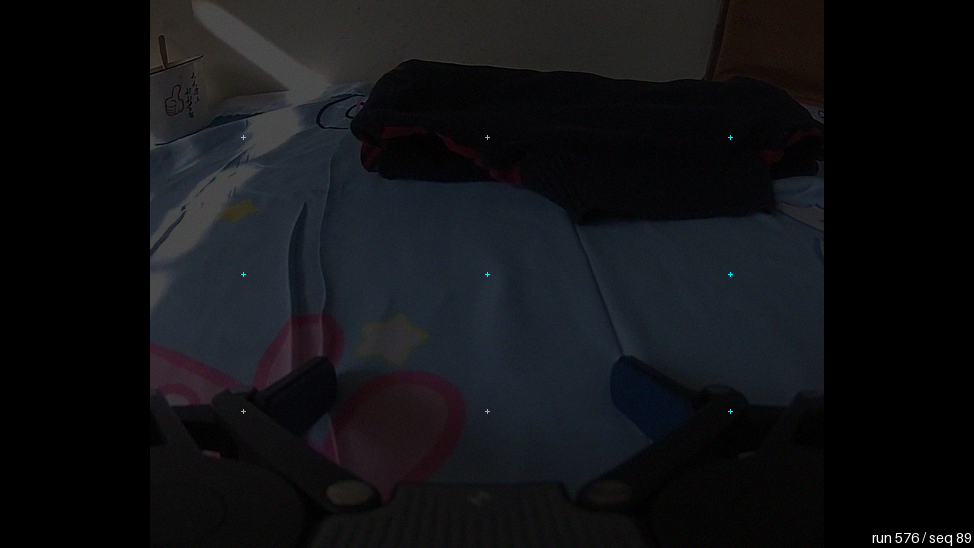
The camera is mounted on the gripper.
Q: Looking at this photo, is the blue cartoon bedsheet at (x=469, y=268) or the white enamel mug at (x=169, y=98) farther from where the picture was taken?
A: the white enamel mug
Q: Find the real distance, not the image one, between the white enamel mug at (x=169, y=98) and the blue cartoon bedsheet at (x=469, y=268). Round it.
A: 41 centimeters
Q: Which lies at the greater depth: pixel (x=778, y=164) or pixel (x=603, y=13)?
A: pixel (x=603, y=13)
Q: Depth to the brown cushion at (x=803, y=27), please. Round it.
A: 38 centimeters
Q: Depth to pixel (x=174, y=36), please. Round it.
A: 39 centimeters
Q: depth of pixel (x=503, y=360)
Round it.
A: 16 centimeters
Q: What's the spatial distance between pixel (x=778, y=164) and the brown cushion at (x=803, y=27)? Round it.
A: 32 centimeters
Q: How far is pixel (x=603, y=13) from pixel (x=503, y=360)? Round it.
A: 43 centimeters
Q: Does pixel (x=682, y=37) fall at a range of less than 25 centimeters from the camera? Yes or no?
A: no
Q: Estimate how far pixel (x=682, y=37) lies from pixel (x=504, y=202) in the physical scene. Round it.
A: 37 centimeters
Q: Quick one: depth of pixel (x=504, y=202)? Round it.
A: 25 centimeters
